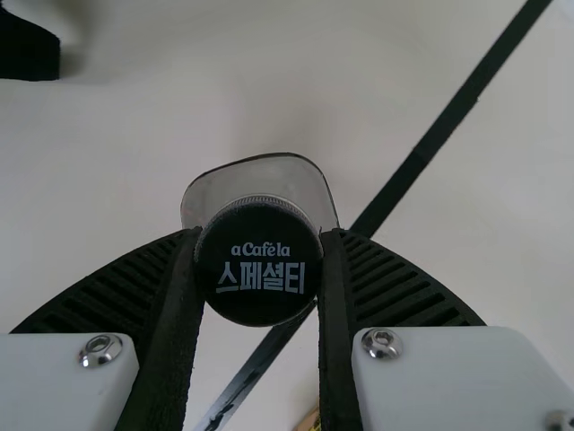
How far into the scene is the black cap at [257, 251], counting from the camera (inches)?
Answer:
4.0 in.
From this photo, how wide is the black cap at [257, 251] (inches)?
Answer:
1.4 in.
